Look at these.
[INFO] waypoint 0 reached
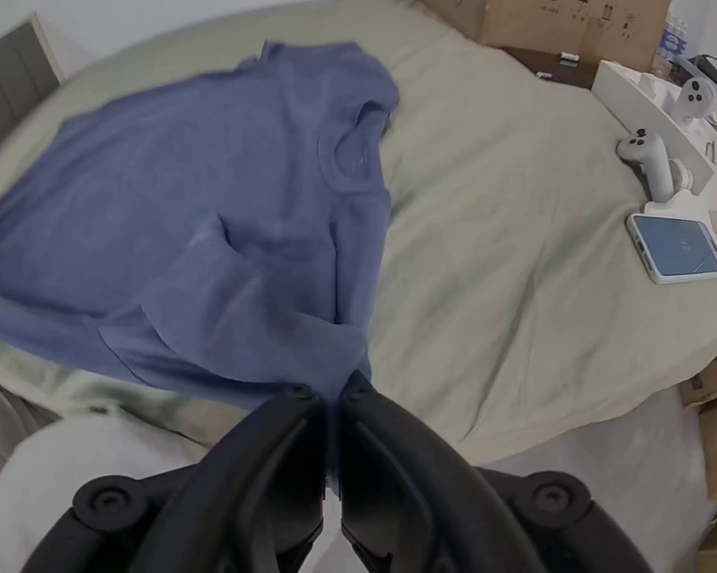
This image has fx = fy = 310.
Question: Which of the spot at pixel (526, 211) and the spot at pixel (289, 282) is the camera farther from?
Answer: spot at pixel (526, 211)

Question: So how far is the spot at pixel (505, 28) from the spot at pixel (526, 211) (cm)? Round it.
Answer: 49

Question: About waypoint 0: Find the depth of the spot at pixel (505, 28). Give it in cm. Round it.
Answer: 42

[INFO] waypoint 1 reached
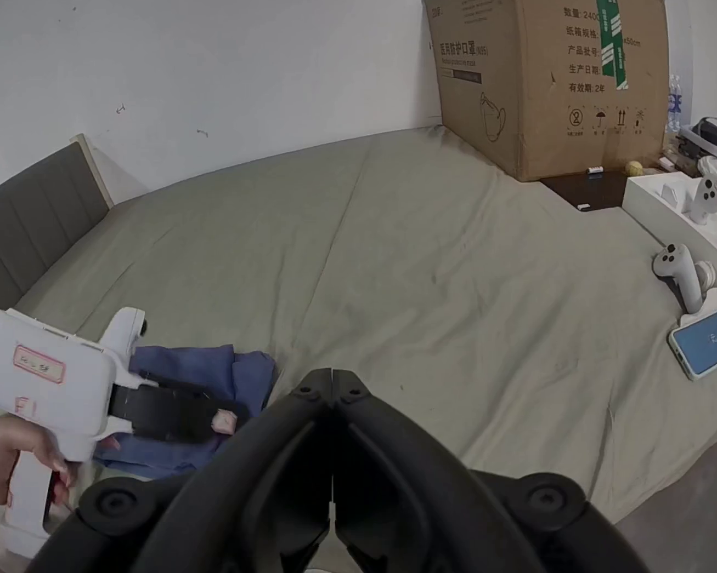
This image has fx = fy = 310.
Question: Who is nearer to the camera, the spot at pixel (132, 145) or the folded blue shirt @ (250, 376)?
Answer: folded blue shirt @ (250, 376)

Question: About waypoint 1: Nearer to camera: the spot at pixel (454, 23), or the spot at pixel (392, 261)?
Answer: spot at pixel (392, 261)

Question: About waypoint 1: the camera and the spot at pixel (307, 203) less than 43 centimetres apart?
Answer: Nope.

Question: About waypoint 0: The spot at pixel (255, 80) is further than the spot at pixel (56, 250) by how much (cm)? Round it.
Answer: 12

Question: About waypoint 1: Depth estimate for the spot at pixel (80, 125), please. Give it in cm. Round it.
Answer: 87

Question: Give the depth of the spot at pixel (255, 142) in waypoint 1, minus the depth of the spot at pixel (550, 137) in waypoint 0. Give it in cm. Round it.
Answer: 78

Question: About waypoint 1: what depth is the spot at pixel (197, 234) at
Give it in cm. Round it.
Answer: 66

